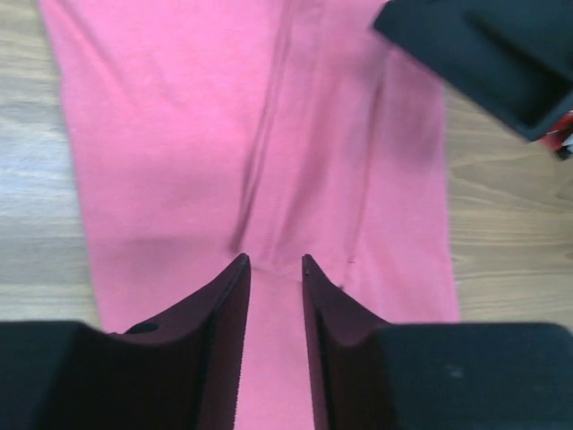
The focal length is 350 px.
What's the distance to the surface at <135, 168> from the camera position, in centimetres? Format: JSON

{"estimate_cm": 19.2}

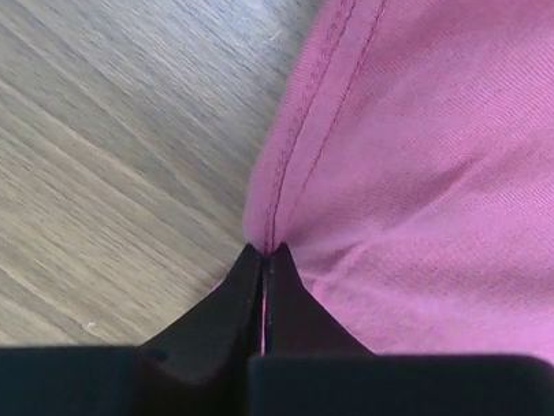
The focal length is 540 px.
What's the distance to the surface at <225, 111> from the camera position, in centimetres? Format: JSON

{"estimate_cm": 13.3}

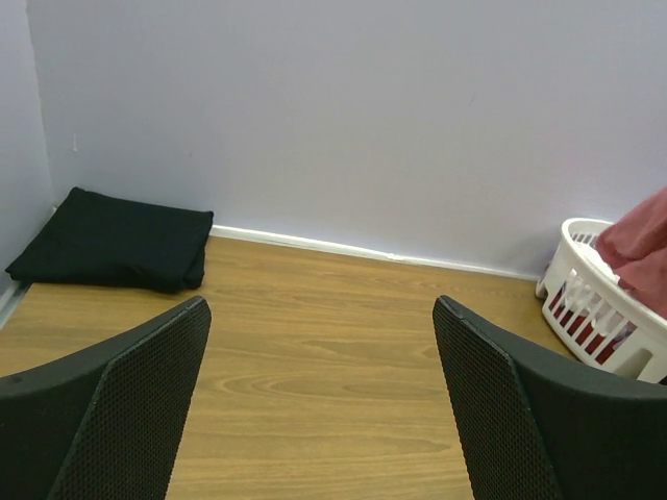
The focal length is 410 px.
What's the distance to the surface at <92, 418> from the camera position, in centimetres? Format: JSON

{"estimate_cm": 8.0}

